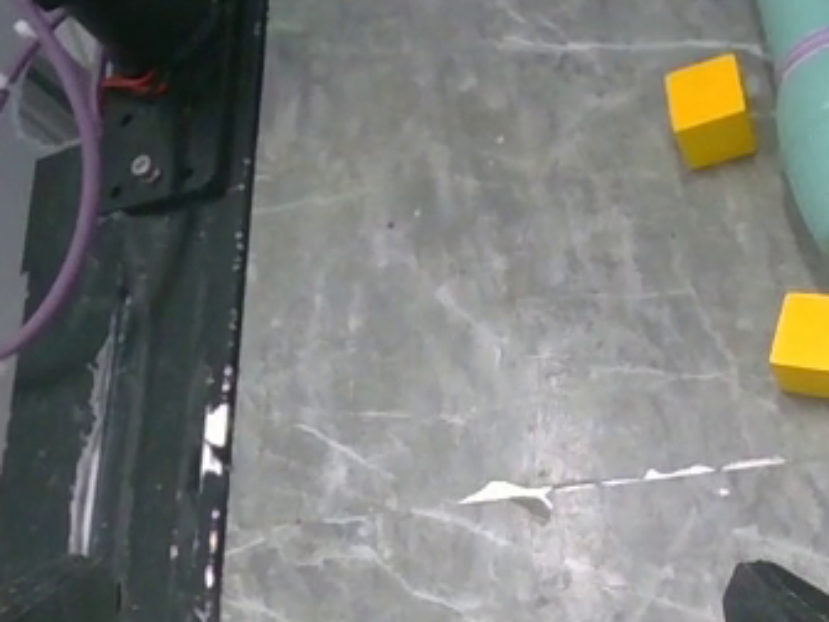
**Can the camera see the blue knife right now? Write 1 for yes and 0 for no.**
0

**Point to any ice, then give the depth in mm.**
I can't find the ice in this picture.

